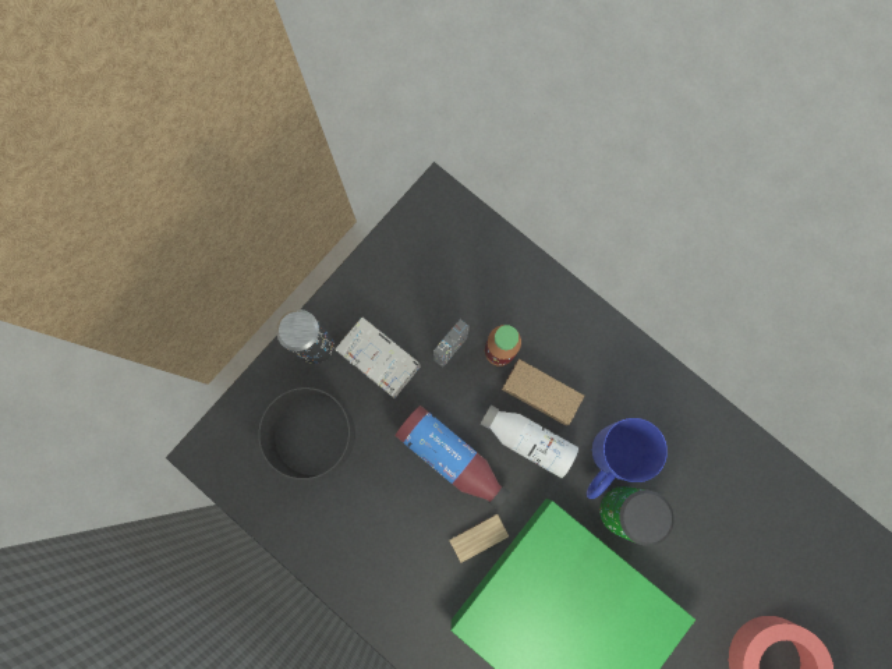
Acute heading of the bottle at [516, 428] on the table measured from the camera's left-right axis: 30 deg
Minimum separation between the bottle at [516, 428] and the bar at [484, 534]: 3.4 inches
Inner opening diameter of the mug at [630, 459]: 3.1 inches
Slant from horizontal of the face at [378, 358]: 0 deg
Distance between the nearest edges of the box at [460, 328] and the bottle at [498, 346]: 1.1 inches
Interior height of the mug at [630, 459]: 3.7 inches
